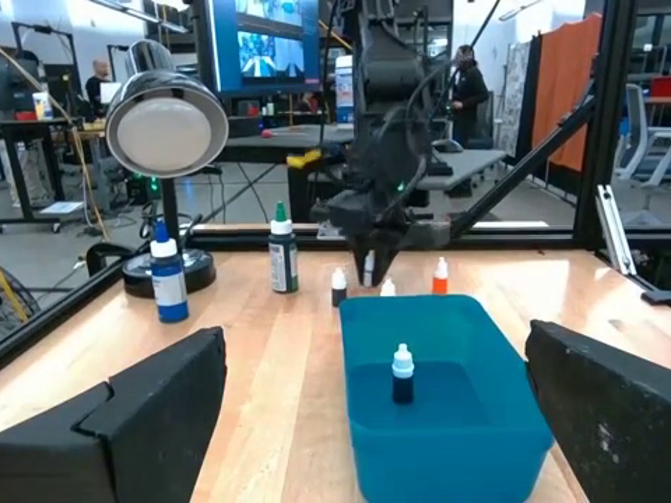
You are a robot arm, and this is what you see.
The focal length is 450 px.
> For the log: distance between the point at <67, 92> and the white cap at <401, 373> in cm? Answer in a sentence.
It's about 387.2cm.
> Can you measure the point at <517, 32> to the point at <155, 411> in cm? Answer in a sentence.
I'd say 440.7cm.
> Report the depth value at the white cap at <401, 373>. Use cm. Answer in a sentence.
The camera is 38.2cm from the white cap at <401, 373>.
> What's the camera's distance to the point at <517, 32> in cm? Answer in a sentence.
The depth is 376.5cm.
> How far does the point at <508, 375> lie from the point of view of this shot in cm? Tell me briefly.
Estimated at 34.4cm.
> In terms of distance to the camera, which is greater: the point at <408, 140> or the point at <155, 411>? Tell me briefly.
The point at <408, 140>, I'd say.
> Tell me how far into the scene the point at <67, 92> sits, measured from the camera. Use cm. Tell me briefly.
Around 337.9cm.
